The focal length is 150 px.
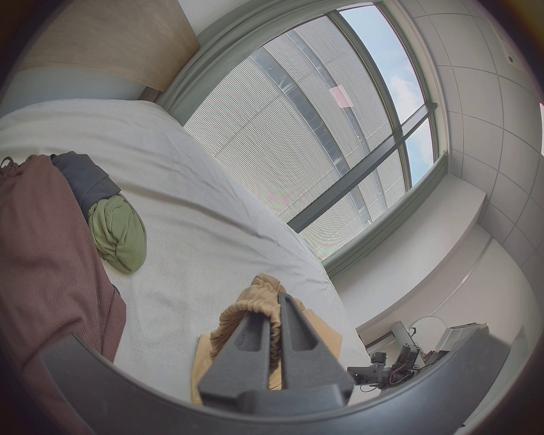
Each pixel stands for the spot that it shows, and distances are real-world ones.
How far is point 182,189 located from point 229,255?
253 millimetres

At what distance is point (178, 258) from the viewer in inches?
10.54

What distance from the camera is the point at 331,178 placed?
4.586ft

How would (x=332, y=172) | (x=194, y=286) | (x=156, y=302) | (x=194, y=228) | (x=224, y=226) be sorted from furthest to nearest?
(x=332, y=172) > (x=224, y=226) > (x=194, y=228) > (x=194, y=286) > (x=156, y=302)

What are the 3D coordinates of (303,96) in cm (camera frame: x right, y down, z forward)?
(25.2, -95.6, 94.5)

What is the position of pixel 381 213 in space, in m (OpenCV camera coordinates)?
(1.477, -0.050, 1.687)

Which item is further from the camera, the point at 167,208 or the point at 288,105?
the point at 288,105

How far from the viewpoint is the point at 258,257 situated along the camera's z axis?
1.775ft

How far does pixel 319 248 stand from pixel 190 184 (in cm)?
162.0

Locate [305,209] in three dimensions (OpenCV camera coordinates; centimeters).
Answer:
(35.3, -8.7, 152.1)

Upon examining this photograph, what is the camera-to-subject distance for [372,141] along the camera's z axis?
1.26 m

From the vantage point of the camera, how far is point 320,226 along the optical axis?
155.6cm

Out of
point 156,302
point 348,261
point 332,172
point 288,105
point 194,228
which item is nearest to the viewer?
point 156,302

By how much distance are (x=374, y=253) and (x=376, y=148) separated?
1362 mm

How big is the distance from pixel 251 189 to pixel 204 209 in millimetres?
855

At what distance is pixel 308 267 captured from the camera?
38.02 inches

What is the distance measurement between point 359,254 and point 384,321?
3.588 ft

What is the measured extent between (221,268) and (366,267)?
206.0 cm

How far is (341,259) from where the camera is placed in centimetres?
174.5

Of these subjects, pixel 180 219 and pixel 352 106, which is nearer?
pixel 180 219

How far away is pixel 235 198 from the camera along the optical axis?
75.9cm

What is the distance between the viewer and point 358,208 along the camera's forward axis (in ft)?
5.10

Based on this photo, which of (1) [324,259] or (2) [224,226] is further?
(1) [324,259]
